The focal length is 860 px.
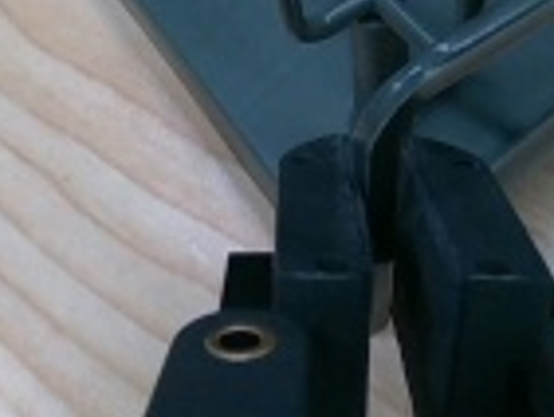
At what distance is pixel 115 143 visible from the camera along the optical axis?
15.2 centimetres

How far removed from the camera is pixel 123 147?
15.1 centimetres

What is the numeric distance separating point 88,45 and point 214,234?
0.049m

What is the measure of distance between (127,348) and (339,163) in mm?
57

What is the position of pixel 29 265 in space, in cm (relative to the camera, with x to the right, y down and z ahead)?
(-4.1, 0.9, 14.3)

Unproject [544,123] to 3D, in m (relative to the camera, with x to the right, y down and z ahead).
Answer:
(0.031, -0.010, 0.099)

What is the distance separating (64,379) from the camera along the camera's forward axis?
0.439 feet

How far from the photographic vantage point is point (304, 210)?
85mm

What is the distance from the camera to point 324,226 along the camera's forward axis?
8.2cm

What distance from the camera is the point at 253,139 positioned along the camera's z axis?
117 millimetres

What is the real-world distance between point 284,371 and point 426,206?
0.99 inches

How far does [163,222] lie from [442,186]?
0.069 metres

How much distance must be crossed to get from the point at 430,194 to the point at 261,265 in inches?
0.74

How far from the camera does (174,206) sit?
14.5 cm

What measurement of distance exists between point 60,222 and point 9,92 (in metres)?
0.031

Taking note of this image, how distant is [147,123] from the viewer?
153 millimetres

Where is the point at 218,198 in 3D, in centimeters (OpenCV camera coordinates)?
(-1.0, -0.2, 14.4)

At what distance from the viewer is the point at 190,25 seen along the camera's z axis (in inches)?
5.28
